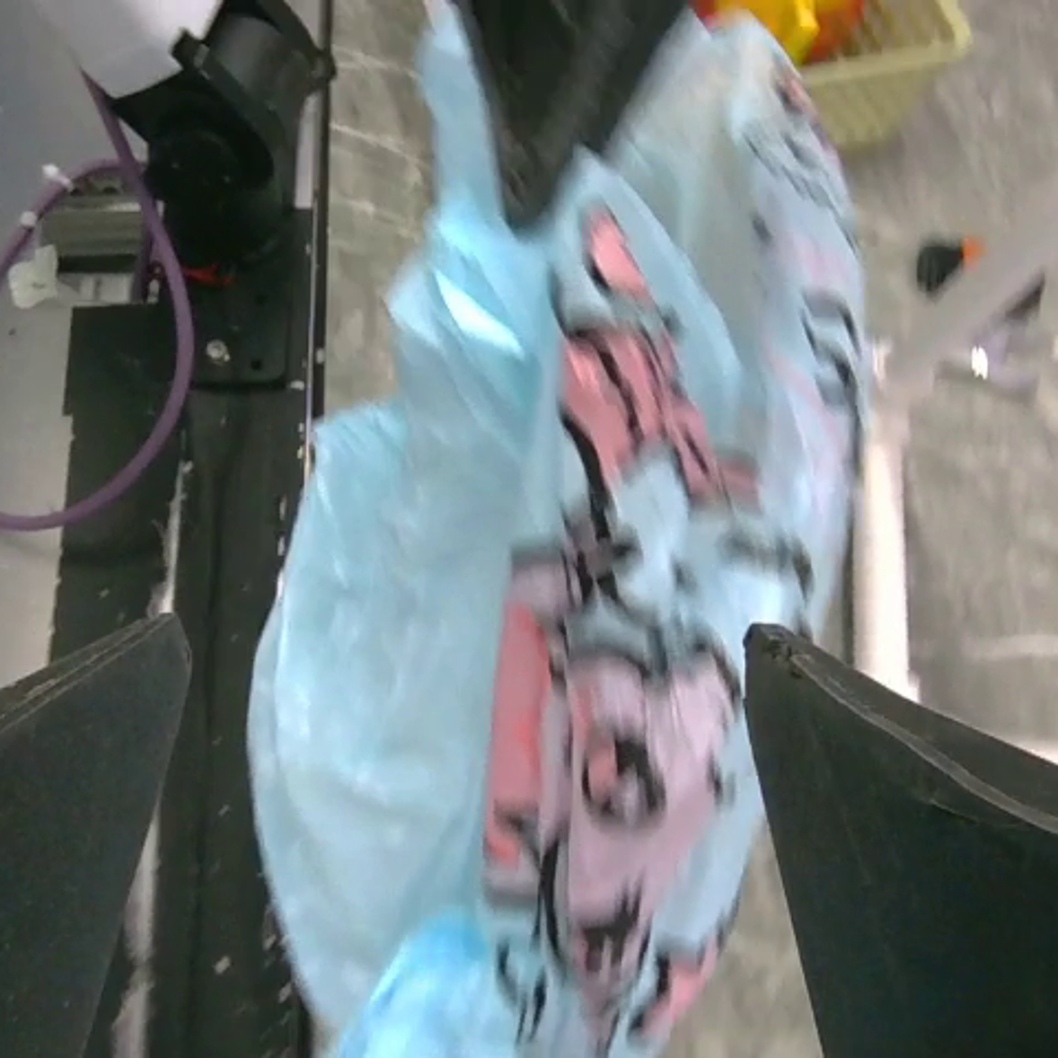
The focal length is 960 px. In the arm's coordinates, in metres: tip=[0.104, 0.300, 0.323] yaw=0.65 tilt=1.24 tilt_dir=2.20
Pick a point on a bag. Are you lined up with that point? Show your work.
Bag: at (576, 508)
Going straight down, the gripper lands at: (439, 740)
Error right in the image ≈ 0.024 m
Error up in the image ≈ 0.036 m
Image right, in the arm's axes = (cos(yaw), sin(yaw)) = (cos(0.65), sin(0.65)) = (0.796, 0.605)
Image up, in the arm's axes = (-sin(yaw), cos(yaw)) = (-0.605, 0.796)
Move = error right * image right + error up * image up = 0.024 * (0.796, 0.605) + 0.036 * (-0.605, 0.796) = (-0.003, 0.043) m
Target = tip + move = (0.104, 0.300) + (-0.003, 0.043) = (0.101, 0.343) m
Distance to move = sqrt((-0.003)^2 + 0.043^2) = 0.043 m
Lined up (within 0.02 m)? 0.043 >= 0.02, so no
